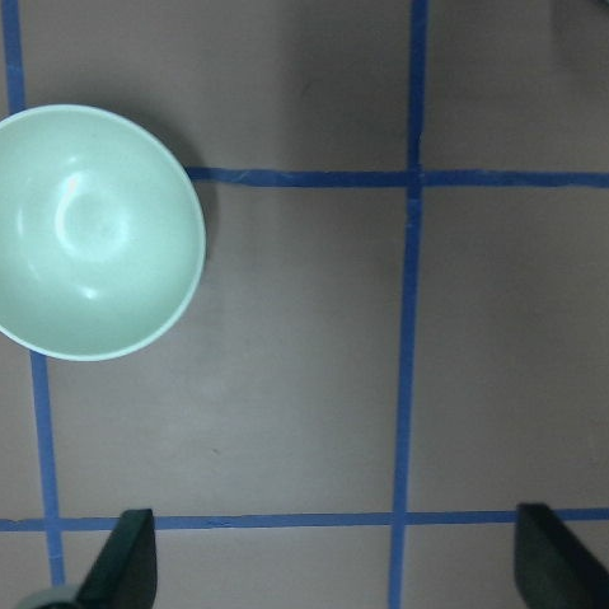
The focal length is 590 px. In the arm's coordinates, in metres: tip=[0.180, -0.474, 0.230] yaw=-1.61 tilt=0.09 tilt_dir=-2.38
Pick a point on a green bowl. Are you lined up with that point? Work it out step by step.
Green bowl: pixel (76, 234)
Where the gripper would land: (284, 333)
Gap right in the image: about -0.127 m
Gap up in the image: about 0.069 m
Image right, in the arm's axes = (cos(yaw), sin(yaw)) = (cos(-1.61), sin(-1.61)) = (-0.039, -0.999)
Image up, in the arm's axes = (-sin(yaw), cos(yaw)) = (0.999, -0.039)
Move = gap right * image right + gap up * image up = -0.127 * (-0.039, -0.999) + 0.069 * (0.999, -0.039) = (0.074, 0.124) m
Target = tip + move = (0.180, -0.474) + (0.074, 0.124) = (0.254, -0.350) m
Length of the move = sqrt(0.074^2 + 0.124^2) = 0.144 m
Lined up (within 0.02 m)? 0.144 >= 0.02, so no
